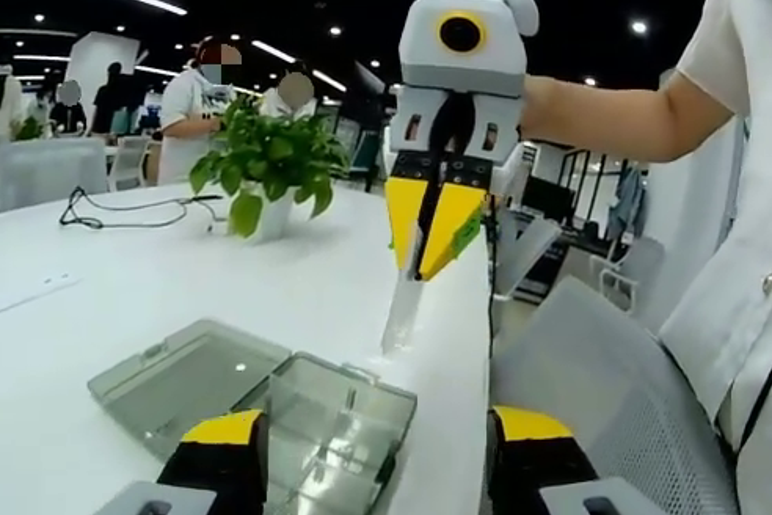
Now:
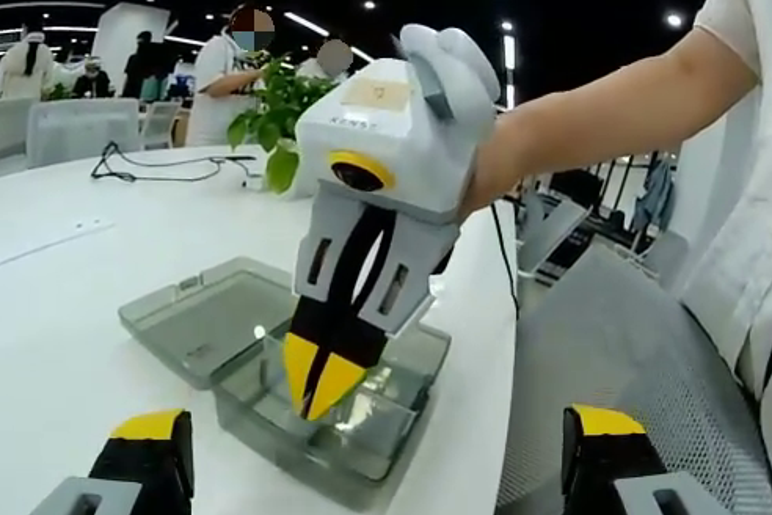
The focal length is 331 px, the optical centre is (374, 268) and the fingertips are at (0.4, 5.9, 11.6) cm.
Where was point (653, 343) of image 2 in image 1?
[630, 386]
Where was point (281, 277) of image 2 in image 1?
[245, 339]
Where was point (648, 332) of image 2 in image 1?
[626, 375]
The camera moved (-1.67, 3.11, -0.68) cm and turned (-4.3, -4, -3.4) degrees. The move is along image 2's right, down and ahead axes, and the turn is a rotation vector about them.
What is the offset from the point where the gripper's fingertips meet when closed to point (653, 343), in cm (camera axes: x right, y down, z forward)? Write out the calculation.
In image 1: (630, 386)
Lens distortion: too large to triangulate
Depth ~ 20.4 cm
Right of the camera ~ 24.0 cm
Down from the camera ~ 6.4 cm
From the fingertips = (right, down, depth) - fingertips = (24.0, 6.4, 20.4) - (0.4, 5.9, 11.6) = (23.6, 0.5, 8.8) cm
Is that point where the fingertips would close? no
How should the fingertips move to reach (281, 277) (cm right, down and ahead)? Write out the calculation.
In image 1: (245, 339)
Lens distortion: too large to triangulate
Depth ~ 32.7 cm
Right of the camera ~ -9.4 cm
Down from the camera ~ 0.8 cm
From the fingertips = (right, down, depth) - fingertips = (-9.4, 0.8, 32.7) - (0.4, 5.9, 11.6) = (-9.8, -5.1, 21.1) cm
Is that point where the fingertips would close? no
